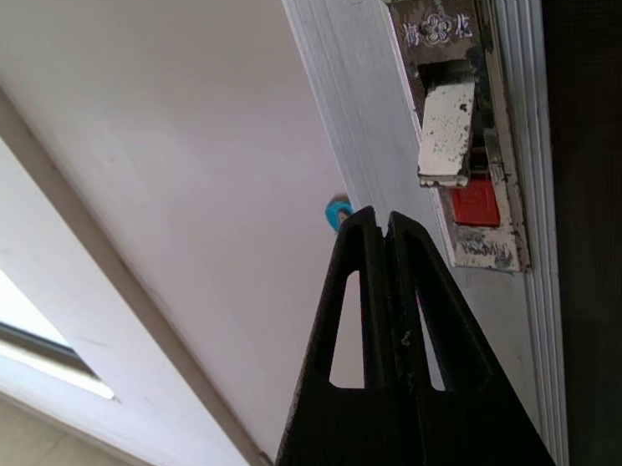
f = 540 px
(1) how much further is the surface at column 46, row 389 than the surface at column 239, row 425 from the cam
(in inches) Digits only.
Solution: 27.2
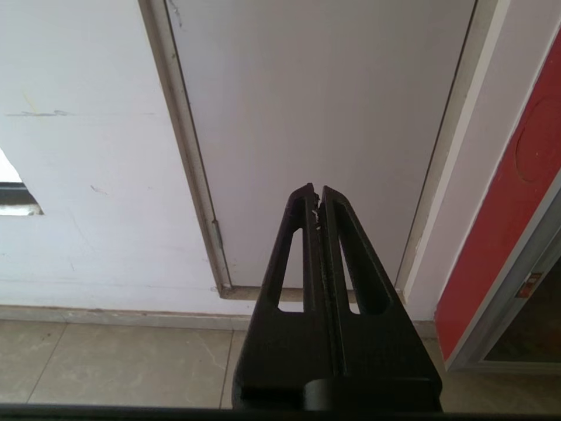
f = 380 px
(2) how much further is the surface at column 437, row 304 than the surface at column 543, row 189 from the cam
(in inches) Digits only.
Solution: 19.1
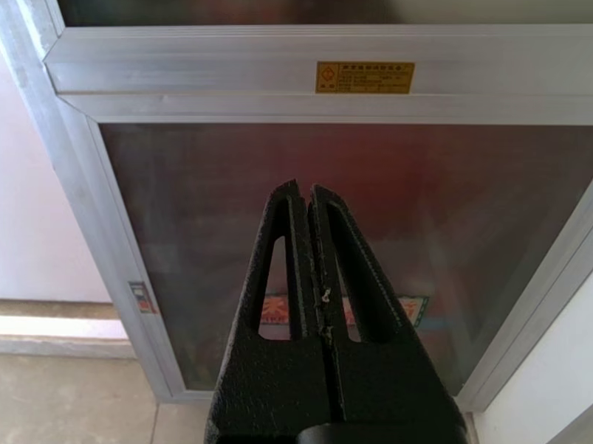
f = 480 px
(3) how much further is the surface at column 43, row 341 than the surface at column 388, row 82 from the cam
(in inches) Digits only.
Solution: 30.1
